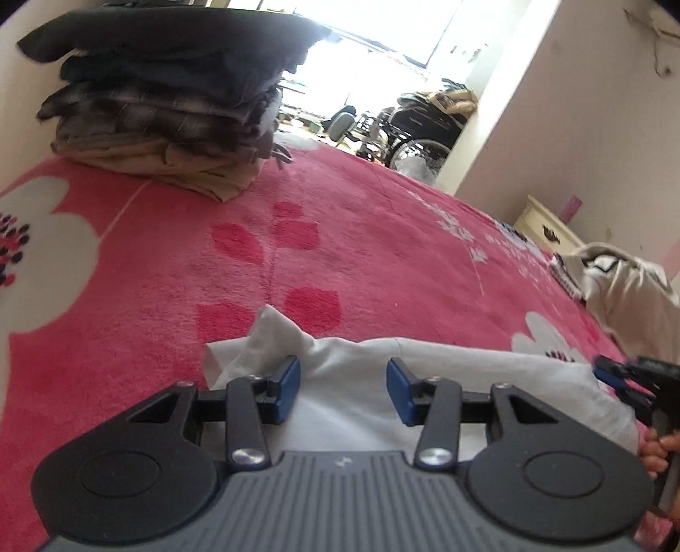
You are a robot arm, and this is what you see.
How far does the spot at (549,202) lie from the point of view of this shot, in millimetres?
It's about 1564 millimetres away.
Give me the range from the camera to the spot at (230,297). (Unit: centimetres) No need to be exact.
19 centimetres from the camera.
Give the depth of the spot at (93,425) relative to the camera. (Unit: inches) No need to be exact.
4 inches from the camera.
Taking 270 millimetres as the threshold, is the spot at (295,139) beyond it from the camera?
yes
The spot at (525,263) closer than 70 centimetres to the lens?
yes
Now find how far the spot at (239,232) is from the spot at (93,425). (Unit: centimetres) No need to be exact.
They're about 19 centimetres apart.
